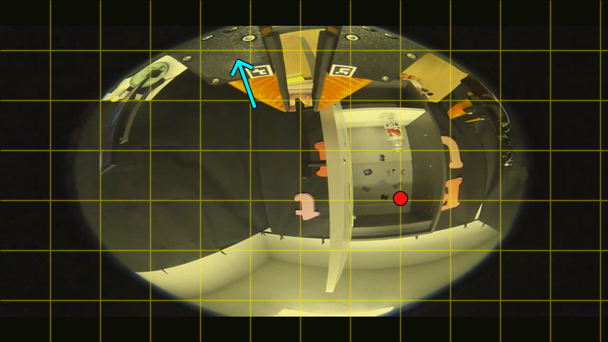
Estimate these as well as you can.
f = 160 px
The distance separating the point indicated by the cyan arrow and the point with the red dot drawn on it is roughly 0.97 metres.
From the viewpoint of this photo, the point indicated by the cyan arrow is 0.05 metres away.
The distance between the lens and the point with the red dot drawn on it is 0.75 metres.
